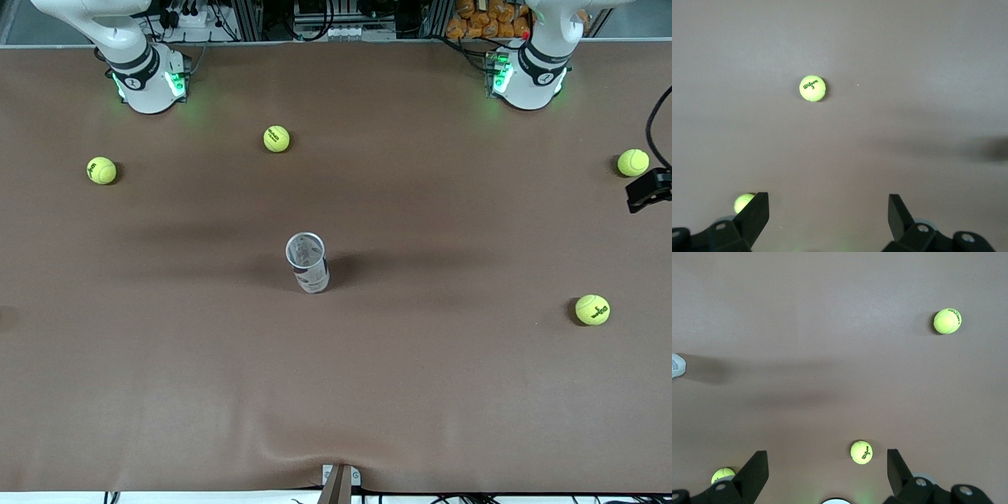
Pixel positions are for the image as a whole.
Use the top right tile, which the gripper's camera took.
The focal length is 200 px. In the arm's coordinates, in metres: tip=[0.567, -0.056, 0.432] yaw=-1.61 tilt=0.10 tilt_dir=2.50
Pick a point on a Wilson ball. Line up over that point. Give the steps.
Wilson ball: pixel (813, 87)
Going straight down, the gripper lands at: (846, 124)
Error right in the image ≈ -0.083 m
Error up in the image ≈ 0.103 m
Image right, in the arm's axes = (cos(yaw), sin(yaw)) = (cos(-1.61), sin(-1.61)) = (-0.039, -0.999)
Image up, in the arm's axes = (-sin(yaw), cos(yaw)) = (0.999, -0.039)
Move = error right × image right + error up × image up = -0.083 × (-0.039, -0.999) + 0.103 × (0.999, -0.039) = (0.106, 0.079) m
Goal = tip + move = (0.567, -0.056) + (0.106, 0.079) = (0.673, 0.023) m
Distance to move = √(0.106² + 0.079²) = 0.132 m
Lined up already (within 0.02 m)? 0.132 ≥ 0.02, so no
